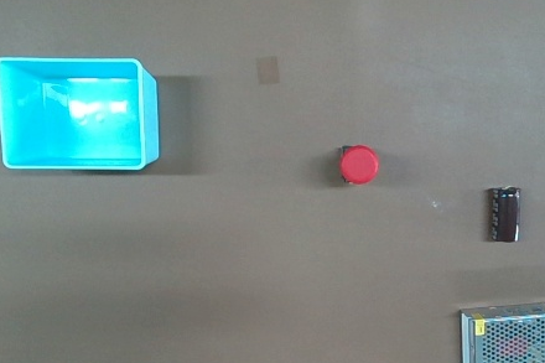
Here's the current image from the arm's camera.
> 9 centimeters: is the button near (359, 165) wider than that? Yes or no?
No.
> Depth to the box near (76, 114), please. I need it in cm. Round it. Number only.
54
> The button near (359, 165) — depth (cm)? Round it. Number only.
48
